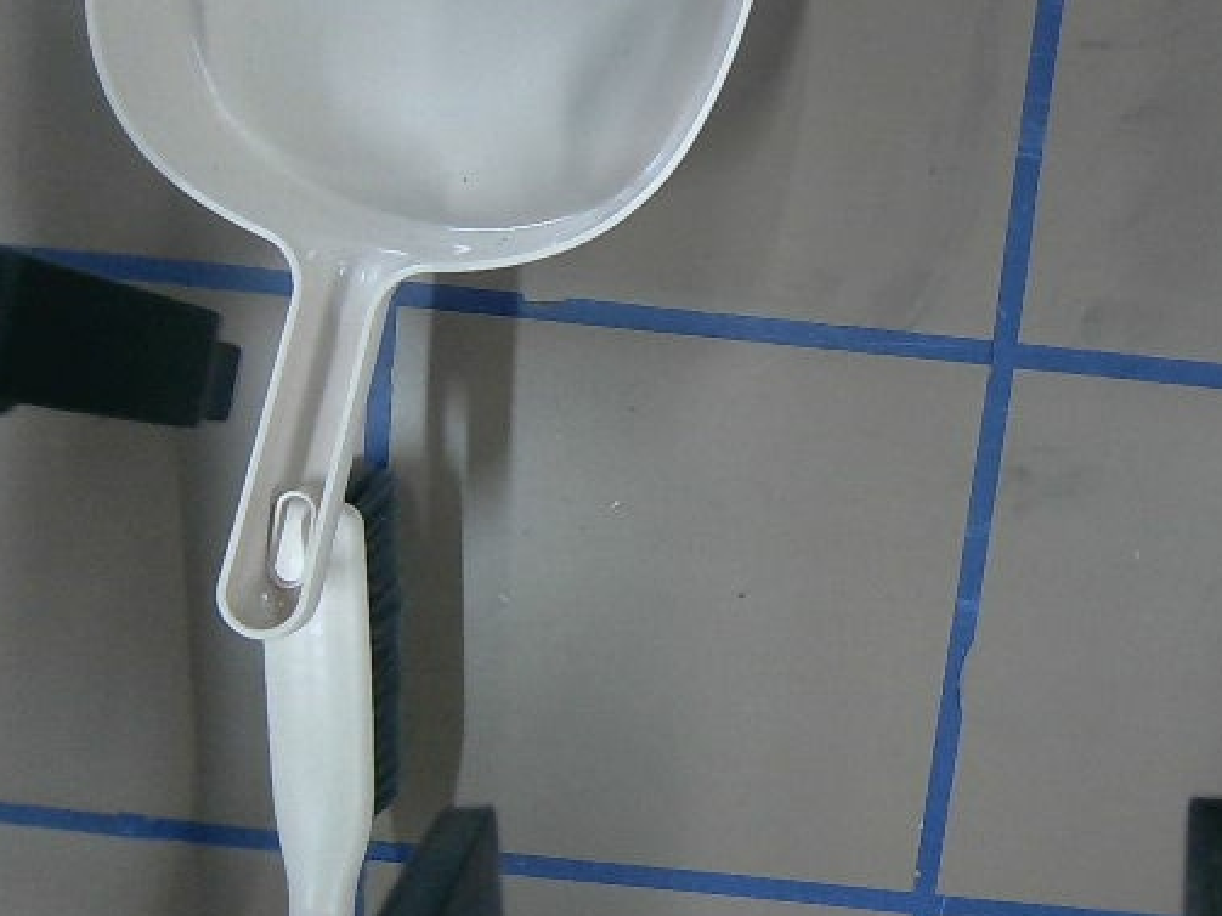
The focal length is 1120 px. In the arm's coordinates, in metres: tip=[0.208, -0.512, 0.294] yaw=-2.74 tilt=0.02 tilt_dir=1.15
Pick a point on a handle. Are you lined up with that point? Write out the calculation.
Handle: at (295, 484)
Where the gripper would land: (798, 490)
Error right in the image: about -0.168 m
Error up in the image: about 0.018 m
Image right, in the arm's axes = (cos(yaw), sin(yaw)) = (cos(-2.74), sin(-2.74)) = (-0.920, -0.391)
Image up, in the arm's axes = (-sin(yaw), cos(yaw)) = (0.391, -0.920)
Move = error right * image right + error up * image up = -0.168 * (-0.920, -0.391) + 0.018 * (0.391, -0.920) = (0.162, 0.049) m
Goal = tip + move = (0.208, -0.512) + (0.162, 0.049) = (0.370, -0.463) m
Length of the move = sqrt(0.162^2 + 0.049^2) = 0.169 m
Lined up (within 0.02 m)? 0.169 >= 0.02, so no
